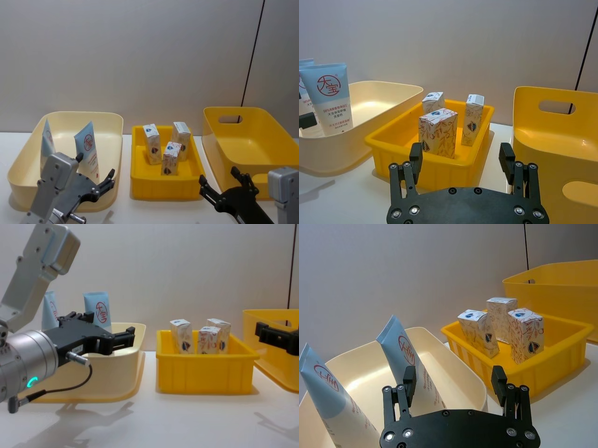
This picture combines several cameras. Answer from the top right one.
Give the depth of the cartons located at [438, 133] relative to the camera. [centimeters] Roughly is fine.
30 cm
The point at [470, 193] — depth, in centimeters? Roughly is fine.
12 cm
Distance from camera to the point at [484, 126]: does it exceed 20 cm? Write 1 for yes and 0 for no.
1
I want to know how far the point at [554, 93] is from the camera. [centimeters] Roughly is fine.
43 cm
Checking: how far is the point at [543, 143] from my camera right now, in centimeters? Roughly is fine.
44 cm
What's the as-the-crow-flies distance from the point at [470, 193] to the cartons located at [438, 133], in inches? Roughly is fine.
7 in
